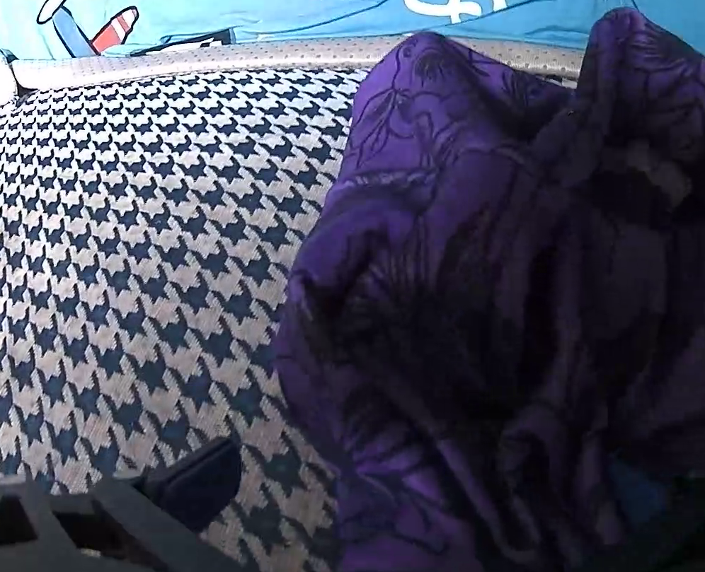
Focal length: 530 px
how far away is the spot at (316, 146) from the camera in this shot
12.0 in.

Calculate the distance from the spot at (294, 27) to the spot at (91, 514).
16.2 in.

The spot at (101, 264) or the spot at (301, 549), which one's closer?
The spot at (301, 549).

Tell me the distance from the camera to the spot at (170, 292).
9.7 in.

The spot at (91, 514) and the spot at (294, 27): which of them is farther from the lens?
The spot at (294, 27).

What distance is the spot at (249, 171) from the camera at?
11.8 in.

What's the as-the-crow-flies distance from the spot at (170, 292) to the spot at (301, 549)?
5.5 in.

